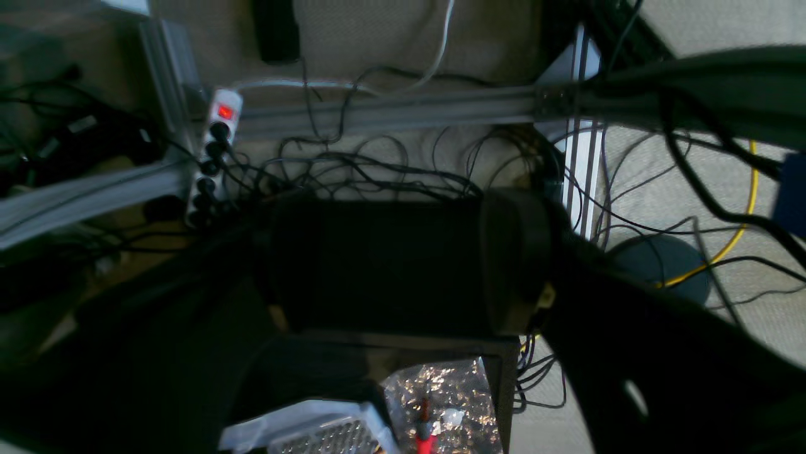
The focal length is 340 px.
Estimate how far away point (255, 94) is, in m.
0.742
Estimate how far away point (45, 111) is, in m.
0.821
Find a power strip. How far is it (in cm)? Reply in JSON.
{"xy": [208, 199], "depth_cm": 70.8}
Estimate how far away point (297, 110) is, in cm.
68.9
